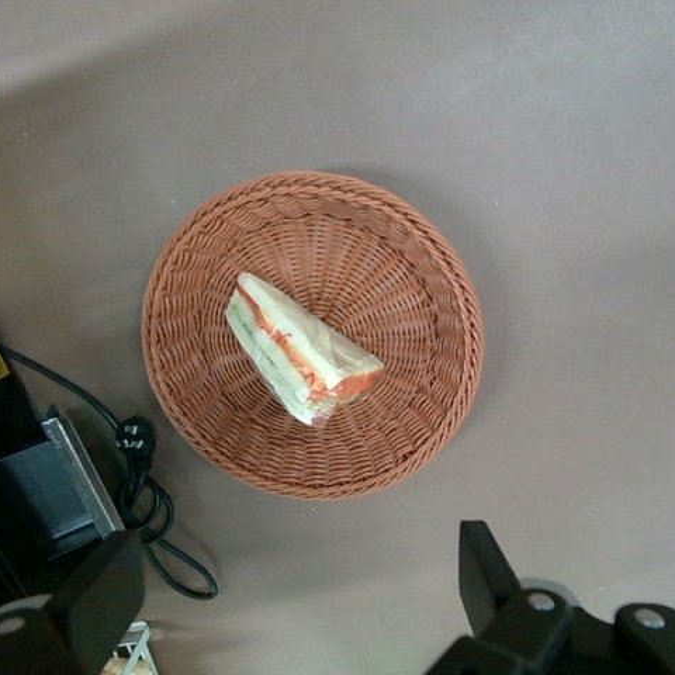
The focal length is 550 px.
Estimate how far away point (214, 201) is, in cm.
44.3
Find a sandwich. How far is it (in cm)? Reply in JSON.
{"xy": [301, 350], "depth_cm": 43.2}
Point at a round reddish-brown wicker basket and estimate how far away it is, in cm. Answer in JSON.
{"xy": [207, 408], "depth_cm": 49.2}
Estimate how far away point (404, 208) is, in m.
0.439
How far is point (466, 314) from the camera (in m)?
0.462
